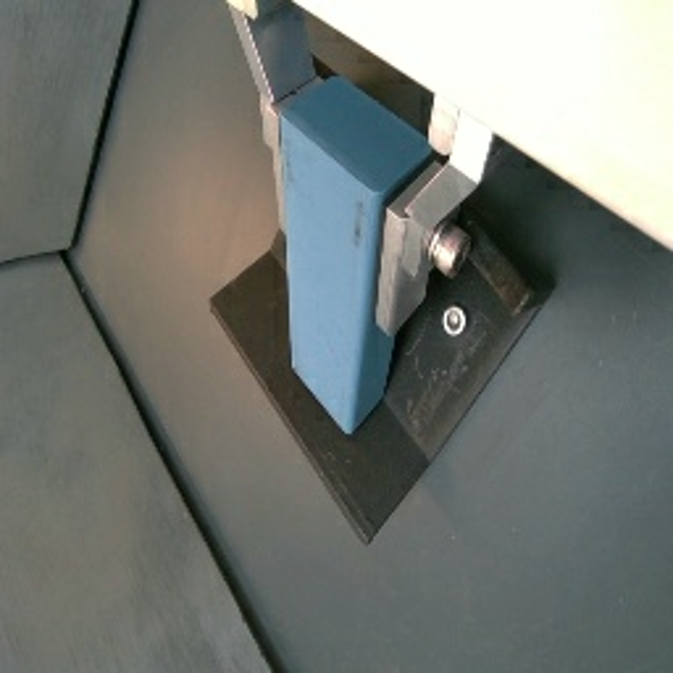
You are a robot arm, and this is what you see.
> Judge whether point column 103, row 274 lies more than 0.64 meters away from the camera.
No
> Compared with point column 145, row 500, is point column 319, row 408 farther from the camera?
No
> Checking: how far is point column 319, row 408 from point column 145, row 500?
0.163 meters
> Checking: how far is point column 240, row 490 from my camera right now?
0.264 meters
